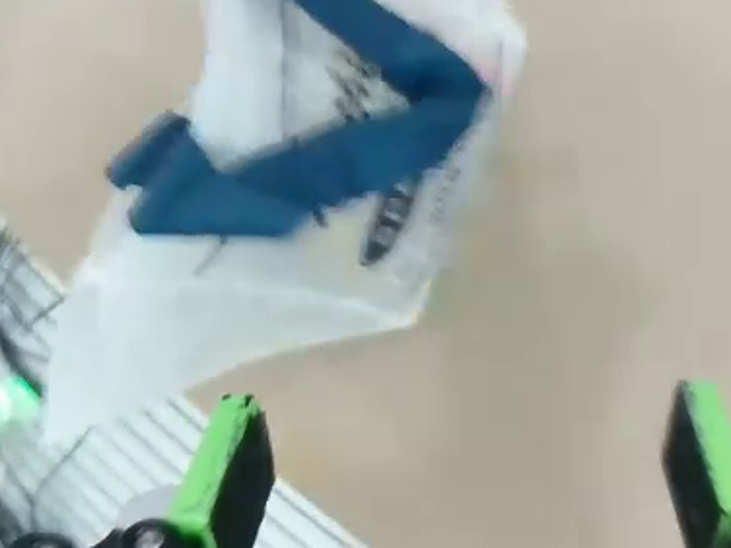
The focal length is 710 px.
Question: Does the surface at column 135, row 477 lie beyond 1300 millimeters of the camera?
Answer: No

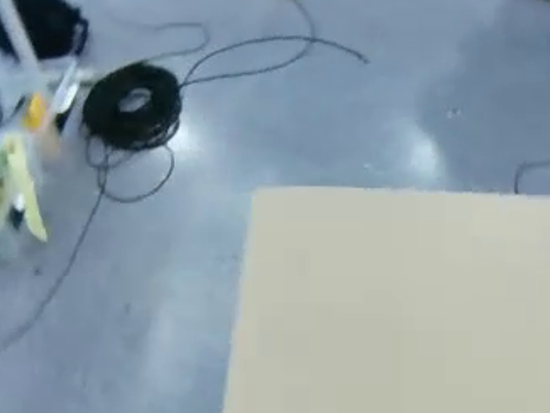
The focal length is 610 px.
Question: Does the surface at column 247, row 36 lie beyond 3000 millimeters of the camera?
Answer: No

